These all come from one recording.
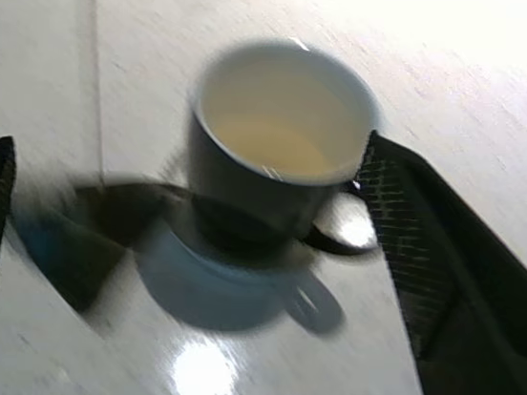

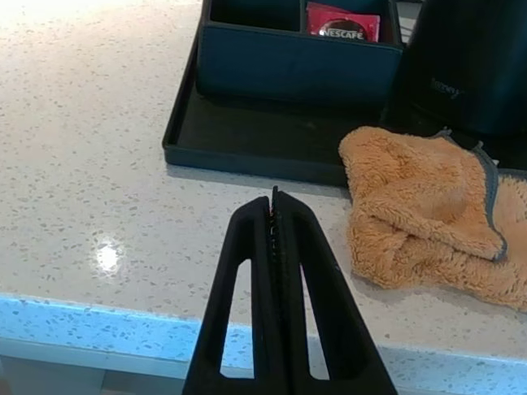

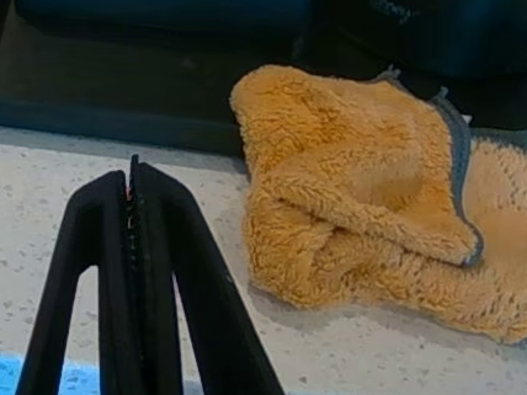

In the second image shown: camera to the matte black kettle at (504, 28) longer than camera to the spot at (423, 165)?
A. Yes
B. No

A. Yes

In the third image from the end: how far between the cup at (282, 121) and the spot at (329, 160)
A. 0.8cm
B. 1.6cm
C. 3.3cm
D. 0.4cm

C. 3.3cm

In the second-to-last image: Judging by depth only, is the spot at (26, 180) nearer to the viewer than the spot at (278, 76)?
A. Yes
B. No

A. Yes

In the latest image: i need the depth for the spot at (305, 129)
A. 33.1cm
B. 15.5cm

A. 33.1cm

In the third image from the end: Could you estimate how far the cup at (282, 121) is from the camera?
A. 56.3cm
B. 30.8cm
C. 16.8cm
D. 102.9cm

B. 30.8cm

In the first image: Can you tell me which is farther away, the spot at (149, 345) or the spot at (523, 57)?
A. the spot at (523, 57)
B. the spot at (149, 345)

A. the spot at (523, 57)

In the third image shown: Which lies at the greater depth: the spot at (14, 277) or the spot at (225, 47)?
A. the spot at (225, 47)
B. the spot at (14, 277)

A. the spot at (225, 47)

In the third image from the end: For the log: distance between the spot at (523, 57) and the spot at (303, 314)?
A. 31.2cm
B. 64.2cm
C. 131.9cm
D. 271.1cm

A. 31.2cm

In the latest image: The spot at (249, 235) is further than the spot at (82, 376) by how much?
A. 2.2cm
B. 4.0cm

B. 4.0cm

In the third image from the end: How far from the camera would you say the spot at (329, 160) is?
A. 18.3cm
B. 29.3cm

B. 29.3cm

